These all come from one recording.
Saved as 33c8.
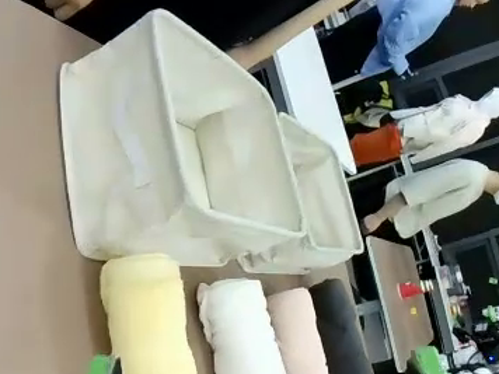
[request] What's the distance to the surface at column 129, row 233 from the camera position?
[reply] 45.4 cm.
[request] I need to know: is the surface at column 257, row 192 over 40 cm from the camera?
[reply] Yes.
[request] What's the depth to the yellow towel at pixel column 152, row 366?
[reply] 41.4 cm.
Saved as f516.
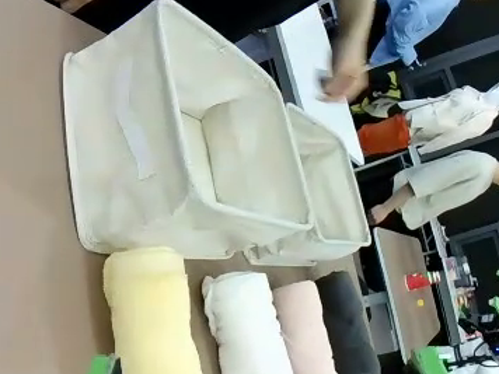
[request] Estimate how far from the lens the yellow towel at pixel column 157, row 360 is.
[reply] 41.0 cm.
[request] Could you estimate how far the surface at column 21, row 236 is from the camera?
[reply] 39.7 cm.
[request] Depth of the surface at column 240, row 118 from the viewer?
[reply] 70.2 cm.
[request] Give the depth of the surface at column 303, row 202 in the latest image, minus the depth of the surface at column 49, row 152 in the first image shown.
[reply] 17.9 cm.
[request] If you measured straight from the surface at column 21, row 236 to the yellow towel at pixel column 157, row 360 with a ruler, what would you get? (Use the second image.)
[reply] 15.7 cm.
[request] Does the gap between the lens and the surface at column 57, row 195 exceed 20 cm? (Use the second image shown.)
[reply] Yes.
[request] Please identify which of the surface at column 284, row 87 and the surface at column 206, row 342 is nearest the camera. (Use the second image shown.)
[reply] The surface at column 206, row 342.
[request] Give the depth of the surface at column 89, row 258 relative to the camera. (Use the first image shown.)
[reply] 47.2 cm.
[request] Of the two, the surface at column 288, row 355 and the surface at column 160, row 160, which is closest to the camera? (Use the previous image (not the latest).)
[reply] The surface at column 160, row 160.
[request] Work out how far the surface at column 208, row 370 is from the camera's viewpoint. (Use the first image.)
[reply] 58.1 cm.
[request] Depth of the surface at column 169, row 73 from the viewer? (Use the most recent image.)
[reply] 43.2 cm.
